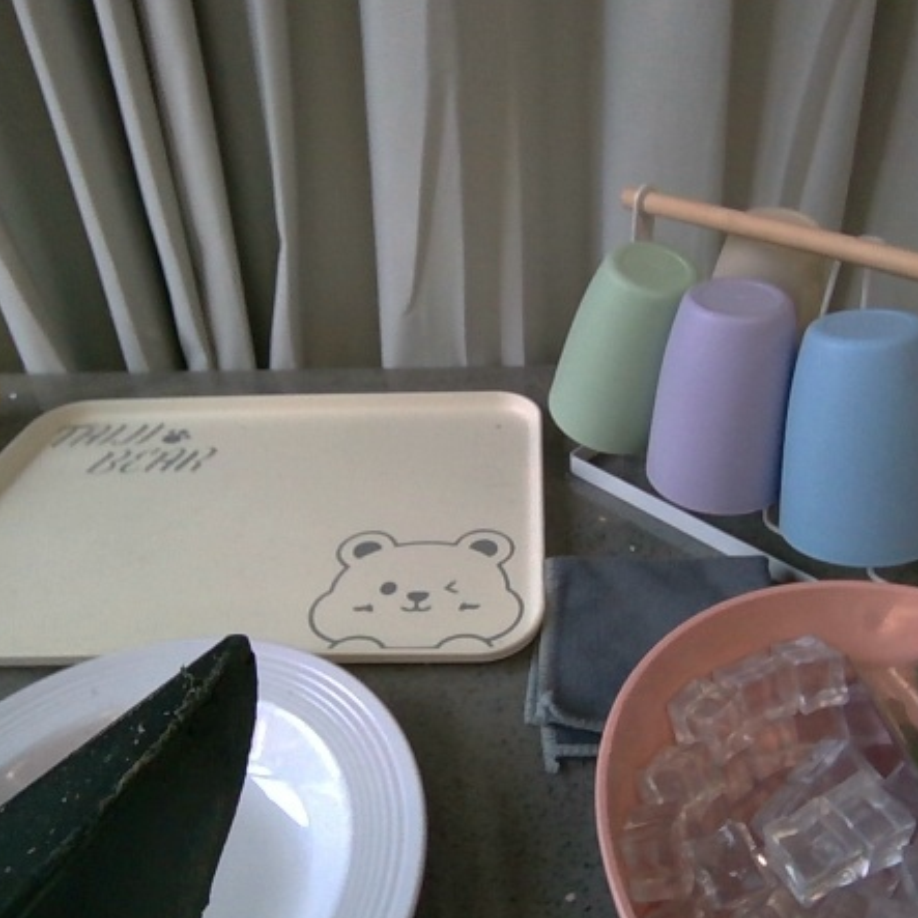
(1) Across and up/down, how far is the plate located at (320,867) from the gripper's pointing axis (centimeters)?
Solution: Left: 8.9 cm, down: 21.6 cm
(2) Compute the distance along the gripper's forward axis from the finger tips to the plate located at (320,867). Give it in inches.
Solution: 4.7 in
